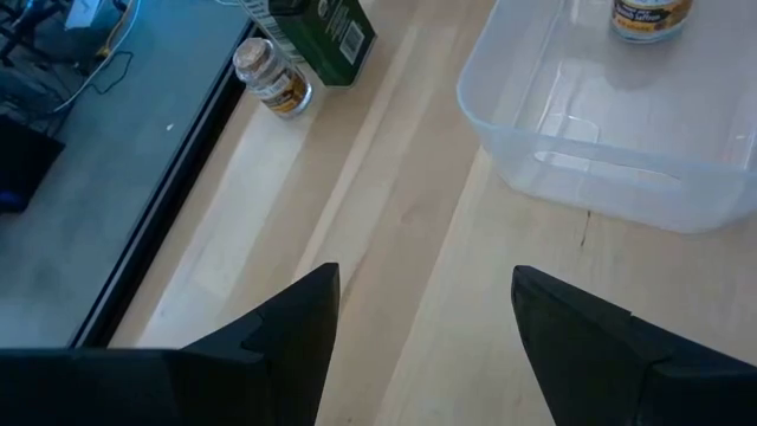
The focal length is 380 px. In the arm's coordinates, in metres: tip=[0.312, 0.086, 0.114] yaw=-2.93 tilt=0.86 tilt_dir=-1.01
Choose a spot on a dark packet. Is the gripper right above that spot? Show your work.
Dark packet: pixel (319, 28)
Going straight down, the gripper lands at: (483, 338)
Offset right in the picture ≈ -0.080 m
Offset up in the picture ≈ 0.206 m
Picture right, in the arm's axes = (cos(yaw), sin(yaw)) = (cos(-2.93), sin(-2.93)) = (-0.978, -0.210)
Picture up, in the arm's axes = (-sin(yaw), cos(yaw)) = (0.210, -0.978)
Move = offset right · picture right + offset up · picture up = -0.080 · (-0.978, -0.210) + 0.206 · (0.210, -0.978) = (0.121, -0.185) m
New position = tip + move = (0.312, 0.086) + (0.121, -0.185) = (0.433, -0.099) m
Distance to move = √(0.121² + (-0.185)²) = 0.221 m
Lined up (within 0.02 m)? 0.221 ≥ 0.02, so no
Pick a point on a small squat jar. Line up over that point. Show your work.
Small squat jar: pixel (275, 77)
Going straight down, the gripper lands at: (483, 338)
Offset right in the picture ≈ -0.130 m
Offset up in the picture ≈ 0.196 m
Picture right, in the arm's axes = (cos(yaw), sin(yaw)) = (cos(-2.93), sin(-2.93)) = (-0.978, -0.210)
Picture up, in the arm's axes = (-sin(yaw), cos(yaw)) = (0.210, -0.978)
Move = offset right · picture right + offset up · picture up = -0.130 · (-0.978, -0.210) + 0.196 · (0.210, -0.978) = (0.168, -0.164) m
New position = tip + move = (0.312, 0.086) + (0.168, -0.164) = (0.480, -0.078) m
Distance to move = √(0.168² + (-0.164)²) = 0.235 m
Lined up before the move (within 0.02 m)? 0.235 ≥ 0.02, so no
